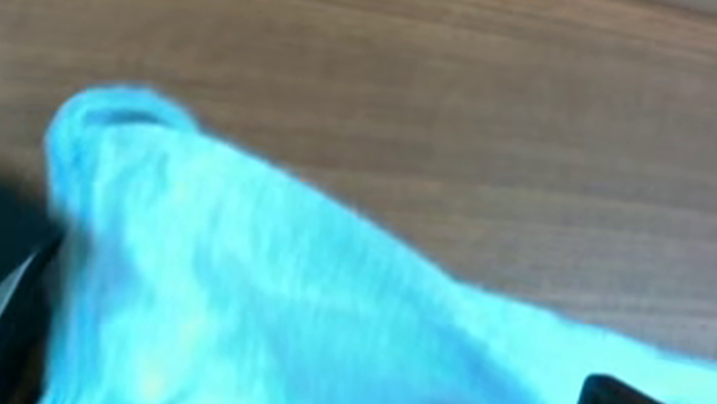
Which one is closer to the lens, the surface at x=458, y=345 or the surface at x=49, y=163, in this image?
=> surface at x=49, y=163
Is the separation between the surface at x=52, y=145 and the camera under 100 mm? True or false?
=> false
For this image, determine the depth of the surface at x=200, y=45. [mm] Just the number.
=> 246
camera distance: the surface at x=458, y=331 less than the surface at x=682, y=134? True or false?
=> true
